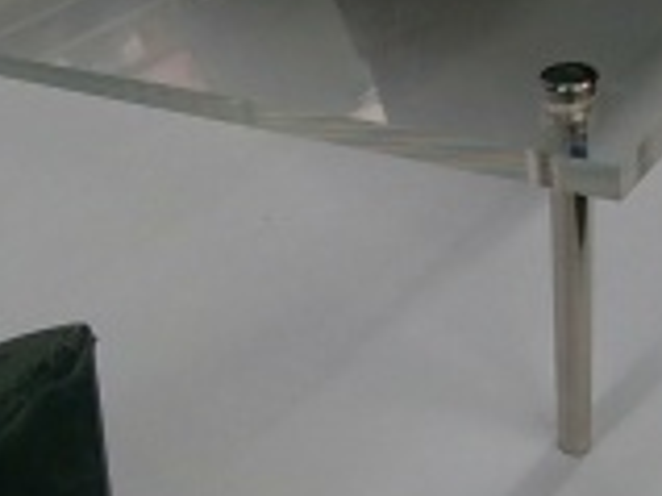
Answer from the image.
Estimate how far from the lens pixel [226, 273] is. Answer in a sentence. The distance between the camera and pixel [226, 273] comes out to 19.0cm.
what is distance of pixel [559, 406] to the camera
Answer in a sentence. The depth of pixel [559, 406] is 14.9cm.
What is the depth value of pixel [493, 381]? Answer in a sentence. The depth of pixel [493, 381] is 16.4cm.
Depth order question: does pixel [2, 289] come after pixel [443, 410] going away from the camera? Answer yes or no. yes
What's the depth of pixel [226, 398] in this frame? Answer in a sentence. Pixel [226, 398] appears at a camera distance of 16.6cm.
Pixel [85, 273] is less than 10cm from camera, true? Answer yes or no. no
